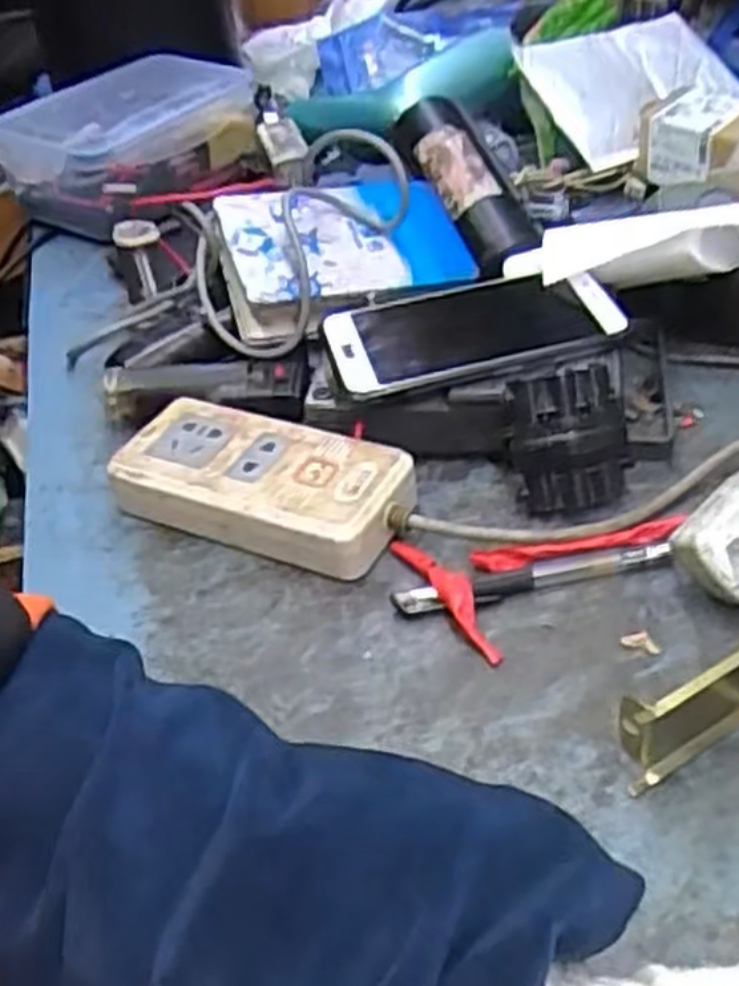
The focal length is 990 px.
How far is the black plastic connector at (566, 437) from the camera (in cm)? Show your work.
Opposite edges: (566, 365), (566, 515)
True span ≈ 7.3 cm
Span in pixels = 515 − 365 = 150 px
Depth = focal length × true span / span in pixels = 990 × 7.3 / 150 = 48.2 cm
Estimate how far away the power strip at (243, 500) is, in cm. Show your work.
Opposite edges: (116, 451), (392, 537)
True span ≈ 14.7 cm
Span in pixels = √((392 − 116)² + (537 − 451)²) = 289 px
Depth = focal length × true span / span in pixels = 990 × 14.7 / 289 = 50.4 cm
